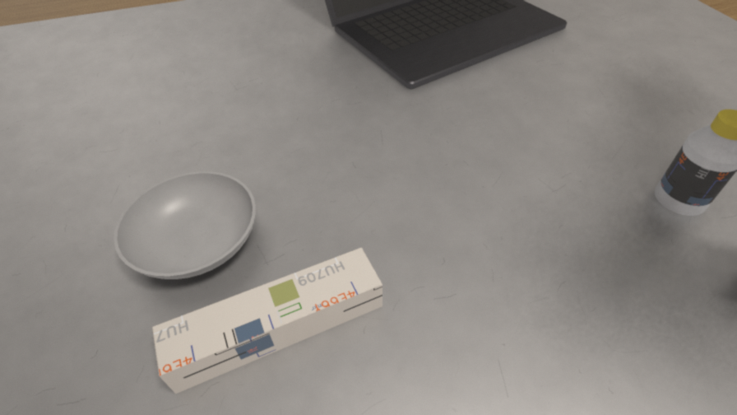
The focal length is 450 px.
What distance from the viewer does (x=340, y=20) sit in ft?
2.48

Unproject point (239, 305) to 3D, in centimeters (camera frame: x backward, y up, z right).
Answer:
(-36.9, -8.1, -10.6)

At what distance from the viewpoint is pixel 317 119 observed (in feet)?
1.96

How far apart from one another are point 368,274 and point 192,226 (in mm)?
207

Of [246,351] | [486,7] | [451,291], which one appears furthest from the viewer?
[486,7]

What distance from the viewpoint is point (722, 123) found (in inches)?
16.08

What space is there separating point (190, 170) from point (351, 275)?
271mm

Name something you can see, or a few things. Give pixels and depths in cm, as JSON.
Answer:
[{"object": "bottle", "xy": [701, 167], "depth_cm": 43.1}, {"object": "laptop", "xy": [438, 33], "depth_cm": 72.4}, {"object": "box", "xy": [265, 319], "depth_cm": 36.0}, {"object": "bowl", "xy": [185, 225], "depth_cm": 47.4}]

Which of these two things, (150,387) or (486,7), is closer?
(150,387)

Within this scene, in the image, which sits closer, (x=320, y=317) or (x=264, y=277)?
(x=320, y=317)

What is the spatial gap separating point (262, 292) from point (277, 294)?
1.3 cm

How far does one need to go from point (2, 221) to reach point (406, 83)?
51.3cm

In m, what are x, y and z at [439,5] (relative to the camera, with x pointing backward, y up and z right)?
(-0.793, 0.357, 0.126)

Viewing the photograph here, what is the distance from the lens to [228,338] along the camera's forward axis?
35.0 cm

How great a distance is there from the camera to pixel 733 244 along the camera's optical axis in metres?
0.44

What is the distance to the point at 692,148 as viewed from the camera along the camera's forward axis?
0.43 m

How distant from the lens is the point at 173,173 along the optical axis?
0.54m

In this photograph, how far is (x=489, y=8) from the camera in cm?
77.9
